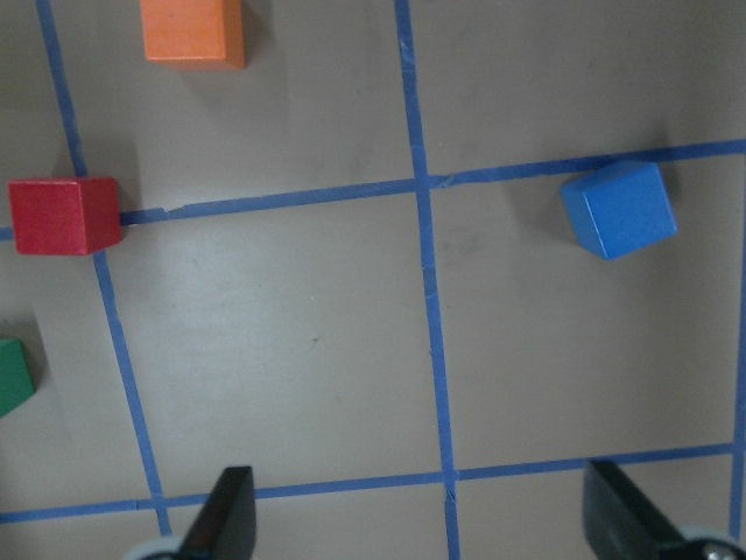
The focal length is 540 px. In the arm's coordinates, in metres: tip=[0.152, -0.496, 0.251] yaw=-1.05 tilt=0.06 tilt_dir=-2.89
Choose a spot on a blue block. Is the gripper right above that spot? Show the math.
Blue block: at (620, 212)
Going straight down, the gripper lands at: (397, 297)
Error right in the picture ≈ 0.143 m
Error up in the picture ≈ 0.064 m
Picture right, in the arm's axes = (cos(yaw), sin(yaw)) = (cos(-1.05), sin(-1.05)) = (0.498, -0.867)
Picture up, in the arm's axes = (-sin(yaw), cos(yaw)) = (0.867, 0.498)
Move = error right · picture right + error up · picture up = 0.143 · (0.498, -0.867) + 0.064 · (0.867, 0.498) = (0.127, -0.092) m
Goal = tip + move = (0.152, -0.496) + (0.127, -0.092) = (0.279, -0.588) m
Length of the move = √(0.127² + (-0.092)²) = 0.157 m
Lined up (within 0.02 m)? 0.157 ≥ 0.02, so no
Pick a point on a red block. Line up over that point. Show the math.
Red block: at (63, 216)
Going straight down, the gripper lands at: (397, 297)
Error right in the picture ≈ -0.219 m
Error up in the picture ≈ 0.070 m
Picture right, in the arm's axes = (cos(yaw), sin(yaw)) = (cos(-1.05), sin(-1.05)) = (0.498, -0.867)
Picture up, in the arm's axes = (-sin(yaw), cos(yaw)) = (0.867, 0.498)
Move = error right · picture right + error up · picture up = -0.219 · (0.498, -0.867) + 0.070 · (0.867, 0.498) = (-0.048, 0.225) m
Goal = tip + move = (0.152, -0.496) + (-0.048, 0.225) = (0.104, -0.271) m
Length of the move = √((-0.048)² + 0.225²) = 0.230 m
Already lined up (within 0.02 m)? 0.230 ≥ 0.02, so no
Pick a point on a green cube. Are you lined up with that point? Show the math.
Green cube: at (16, 387)
Going straight down, the gripper lands at: (397, 297)
Error right in the picture ≈ -0.296 m
Error up in the picture ≈ -0.062 m
Picture right, in the arm's axes = (cos(yaw), sin(yaw)) = (cos(-1.05), sin(-1.05)) = (0.498, -0.867)
Picture up, in the arm's axes = (-sin(yaw), cos(yaw)) = (0.867, 0.498)
Move = error right · picture right + error up · picture up = -0.296 · (0.498, -0.867) + (-0.062) · (0.867, 0.498) = (-0.201, 0.226) m
Goal = tip + move = (0.152, -0.496) + (-0.201, 0.226) = (-0.049, -0.270) m
Length of the move = √((-0.201)² + 0.226²) = 0.302 m
Lined up (within 0.02 m)? 0.302 ≥ 0.02, so no
